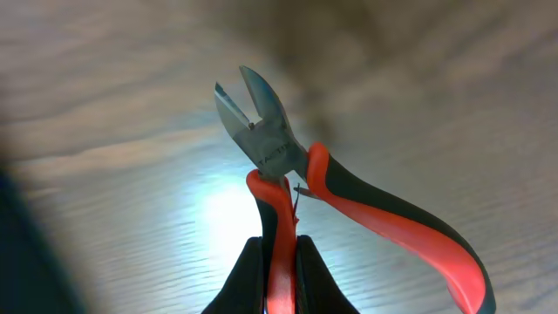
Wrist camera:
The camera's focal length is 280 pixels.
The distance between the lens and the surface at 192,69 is 6 inches.
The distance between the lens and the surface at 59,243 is 8 inches.
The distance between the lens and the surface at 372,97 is 6 inches.
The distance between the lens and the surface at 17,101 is 7 inches.
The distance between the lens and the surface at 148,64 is 6 inches.
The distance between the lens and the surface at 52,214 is 8 inches.
